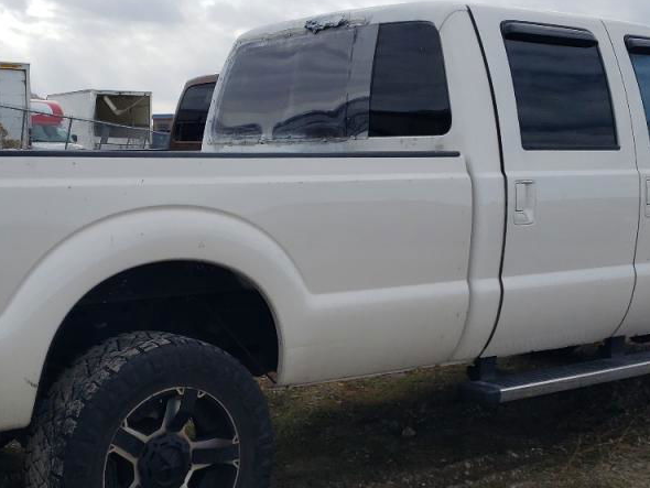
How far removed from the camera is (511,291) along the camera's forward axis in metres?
4.34

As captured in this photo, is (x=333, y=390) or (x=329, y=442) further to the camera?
(x=333, y=390)

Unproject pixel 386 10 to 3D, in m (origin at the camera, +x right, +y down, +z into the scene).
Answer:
(0.25, -0.99, 4.62)

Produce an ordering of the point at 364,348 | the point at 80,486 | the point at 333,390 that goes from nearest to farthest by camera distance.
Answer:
the point at 80,486 → the point at 364,348 → the point at 333,390

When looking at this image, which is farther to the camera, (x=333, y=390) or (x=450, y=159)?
(x=333, y=390)

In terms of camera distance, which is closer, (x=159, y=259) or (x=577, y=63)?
(x=159, y=259)

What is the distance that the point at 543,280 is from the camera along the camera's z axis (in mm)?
4467

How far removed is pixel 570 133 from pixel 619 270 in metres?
0.65

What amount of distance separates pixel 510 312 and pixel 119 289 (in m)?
1.65

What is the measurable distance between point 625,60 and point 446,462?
2041mm

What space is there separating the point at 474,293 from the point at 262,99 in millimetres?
1503

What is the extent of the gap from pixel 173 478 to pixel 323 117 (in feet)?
6.23

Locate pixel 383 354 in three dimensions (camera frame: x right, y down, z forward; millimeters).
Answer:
(224, 424, 4053)

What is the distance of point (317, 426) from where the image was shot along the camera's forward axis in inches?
219

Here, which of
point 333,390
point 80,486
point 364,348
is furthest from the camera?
point 333,390

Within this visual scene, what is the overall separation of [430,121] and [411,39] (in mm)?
381

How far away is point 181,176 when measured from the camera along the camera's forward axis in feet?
11.4

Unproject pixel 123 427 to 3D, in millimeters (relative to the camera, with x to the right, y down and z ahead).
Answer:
(-644, 589, 3313)

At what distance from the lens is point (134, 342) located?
11.3 feet

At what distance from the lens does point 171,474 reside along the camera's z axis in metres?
3.45

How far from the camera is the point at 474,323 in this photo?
426 cm

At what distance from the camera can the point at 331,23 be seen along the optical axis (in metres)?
4.80

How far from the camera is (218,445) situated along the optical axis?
352cm
